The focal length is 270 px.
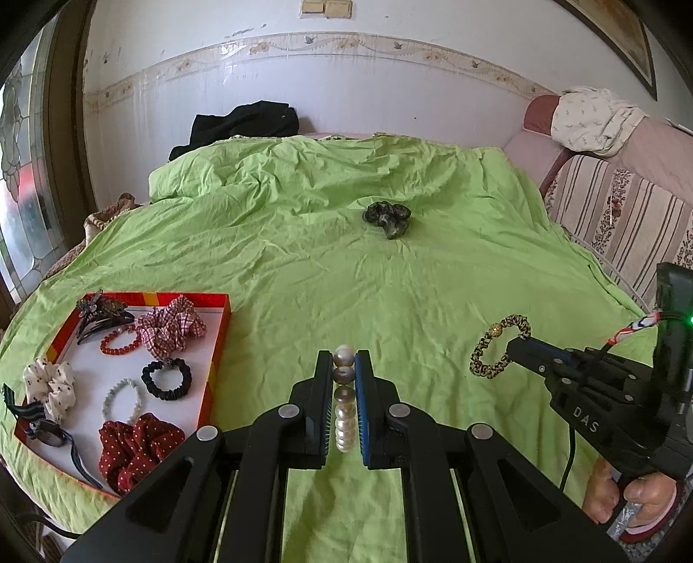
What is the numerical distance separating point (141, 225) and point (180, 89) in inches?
24.22

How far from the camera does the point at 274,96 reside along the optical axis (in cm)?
71.1

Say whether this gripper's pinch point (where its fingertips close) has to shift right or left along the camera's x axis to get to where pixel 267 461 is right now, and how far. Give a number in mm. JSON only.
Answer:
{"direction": "left", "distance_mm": 20}

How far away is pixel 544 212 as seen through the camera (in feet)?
1.988

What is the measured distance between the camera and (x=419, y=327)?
1.085 feet

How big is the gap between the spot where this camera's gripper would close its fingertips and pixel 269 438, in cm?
6.8

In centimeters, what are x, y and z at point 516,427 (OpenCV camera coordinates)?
(17.5, 14.1, 20.4)

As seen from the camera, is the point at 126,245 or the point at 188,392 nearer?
the point at 188,392

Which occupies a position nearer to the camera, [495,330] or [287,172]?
[495,330]

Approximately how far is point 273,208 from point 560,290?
0.660 meters

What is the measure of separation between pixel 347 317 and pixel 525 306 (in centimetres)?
29.7

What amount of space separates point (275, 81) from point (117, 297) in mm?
825

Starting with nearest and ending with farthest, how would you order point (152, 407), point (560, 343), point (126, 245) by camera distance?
point (152, 407) → point (560, 343) → point (126, 245)

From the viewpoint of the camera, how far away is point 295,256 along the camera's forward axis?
1.461ft

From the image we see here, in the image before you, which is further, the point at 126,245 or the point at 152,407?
the point at 126,245

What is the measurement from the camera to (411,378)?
266mm

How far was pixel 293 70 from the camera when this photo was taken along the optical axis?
65.9 cm

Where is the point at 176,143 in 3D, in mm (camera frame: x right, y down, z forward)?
(-647, -563, 757)

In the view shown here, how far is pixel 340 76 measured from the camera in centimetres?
68.5

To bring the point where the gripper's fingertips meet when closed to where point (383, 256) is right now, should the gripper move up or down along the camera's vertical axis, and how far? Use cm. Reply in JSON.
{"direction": "up", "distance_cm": 9.3}

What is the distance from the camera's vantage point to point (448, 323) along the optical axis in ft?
1.118

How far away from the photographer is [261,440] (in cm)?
6.5

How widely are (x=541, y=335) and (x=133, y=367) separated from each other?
0.543 m

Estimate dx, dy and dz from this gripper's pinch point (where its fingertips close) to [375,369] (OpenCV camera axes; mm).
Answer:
(33, 51, 145)

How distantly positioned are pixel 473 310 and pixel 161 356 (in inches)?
16.40

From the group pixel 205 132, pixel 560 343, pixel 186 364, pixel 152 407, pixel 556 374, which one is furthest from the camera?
pixel 205 132

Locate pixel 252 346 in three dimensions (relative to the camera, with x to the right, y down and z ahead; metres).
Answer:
(-0.104, 0.064, 0.283)
